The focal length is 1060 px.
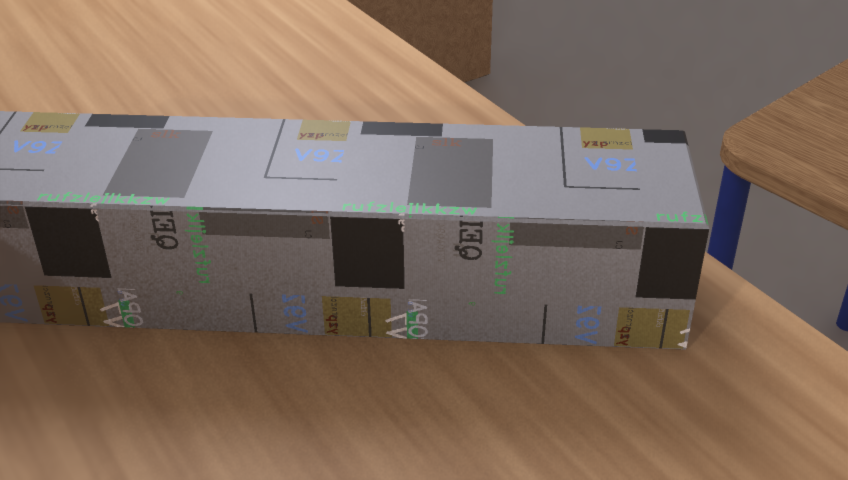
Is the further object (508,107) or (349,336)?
(508,107)

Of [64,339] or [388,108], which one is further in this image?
[388,108]

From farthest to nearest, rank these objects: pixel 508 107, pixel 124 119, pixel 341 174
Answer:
1. pixel 508 107
2. pixel 124 119
3. pixel 341 174

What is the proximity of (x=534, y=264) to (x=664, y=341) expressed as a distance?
3.8 centimetres

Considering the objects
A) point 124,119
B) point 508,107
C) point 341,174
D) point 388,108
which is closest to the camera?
point 341,174

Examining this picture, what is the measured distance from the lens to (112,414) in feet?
0.76

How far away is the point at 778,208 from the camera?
1714mm

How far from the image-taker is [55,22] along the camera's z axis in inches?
15.28

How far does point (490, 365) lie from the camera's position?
0.24 meters

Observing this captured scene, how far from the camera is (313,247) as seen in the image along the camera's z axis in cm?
23.5

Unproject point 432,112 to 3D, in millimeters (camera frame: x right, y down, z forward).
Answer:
(3, -40, 335)

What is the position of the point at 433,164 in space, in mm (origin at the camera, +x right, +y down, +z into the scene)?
(2, -17, 244)

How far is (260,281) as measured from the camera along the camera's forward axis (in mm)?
242

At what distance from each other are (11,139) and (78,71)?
0.363 ft

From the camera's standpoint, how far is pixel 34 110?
337 millimetres

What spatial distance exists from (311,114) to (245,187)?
101 mm

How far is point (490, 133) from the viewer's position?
0.835ft

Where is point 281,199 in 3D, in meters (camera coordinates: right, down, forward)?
(-0.031, -0.009, 0.233)

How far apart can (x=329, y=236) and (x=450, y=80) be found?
0.436ft

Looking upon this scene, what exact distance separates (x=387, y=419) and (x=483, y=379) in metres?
0.03

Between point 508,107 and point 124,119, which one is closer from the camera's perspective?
point 124,119

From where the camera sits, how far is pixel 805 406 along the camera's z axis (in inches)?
9.14

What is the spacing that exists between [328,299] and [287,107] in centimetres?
11.2
